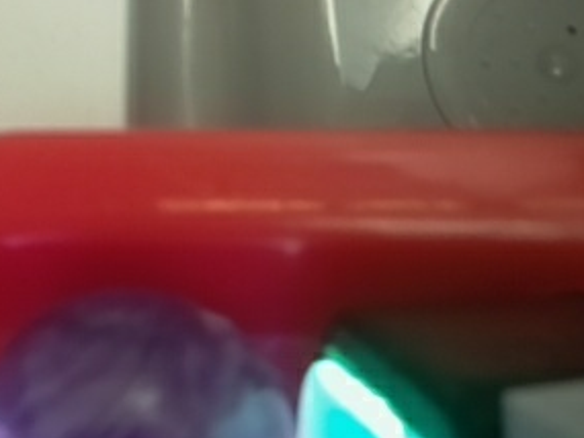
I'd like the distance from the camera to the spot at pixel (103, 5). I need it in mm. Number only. 89
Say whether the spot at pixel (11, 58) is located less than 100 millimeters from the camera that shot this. Yes
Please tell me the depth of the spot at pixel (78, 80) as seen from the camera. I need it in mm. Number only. 86
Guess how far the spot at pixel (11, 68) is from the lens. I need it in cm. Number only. 8.5
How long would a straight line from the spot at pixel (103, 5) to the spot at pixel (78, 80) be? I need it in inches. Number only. 0.5
